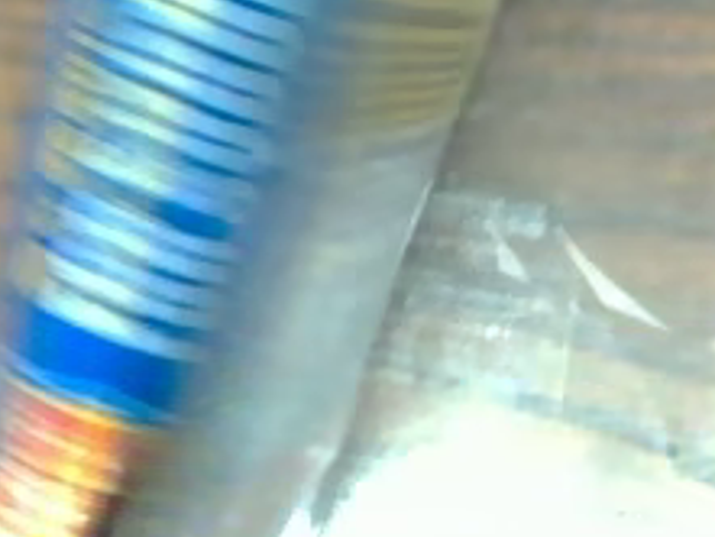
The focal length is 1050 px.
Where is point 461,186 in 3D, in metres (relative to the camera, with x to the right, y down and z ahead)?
(0.019, -0.015, 0.201)

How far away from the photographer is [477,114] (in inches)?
7.75

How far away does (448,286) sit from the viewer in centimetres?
20.5

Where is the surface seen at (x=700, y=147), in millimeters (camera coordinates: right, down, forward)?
(58, -21, 188)

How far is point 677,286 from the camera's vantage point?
194 mm

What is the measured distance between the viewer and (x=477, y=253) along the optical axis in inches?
7.97

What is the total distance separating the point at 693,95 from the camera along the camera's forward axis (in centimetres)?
18.7

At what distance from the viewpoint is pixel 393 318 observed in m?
0.209

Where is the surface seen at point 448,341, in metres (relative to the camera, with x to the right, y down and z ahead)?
(0.017, 0.014, 0.208)

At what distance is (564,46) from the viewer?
191mm

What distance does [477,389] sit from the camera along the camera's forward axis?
20.8cm

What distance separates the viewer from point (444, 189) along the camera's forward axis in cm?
20.1
